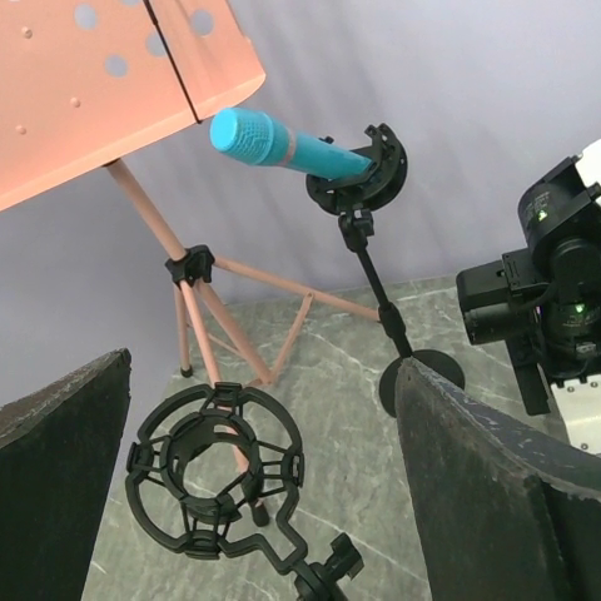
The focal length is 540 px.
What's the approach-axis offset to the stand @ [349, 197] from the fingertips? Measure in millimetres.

The stand @ [349, 197] is 351 millimetres ahead.

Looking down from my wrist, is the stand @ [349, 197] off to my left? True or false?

false

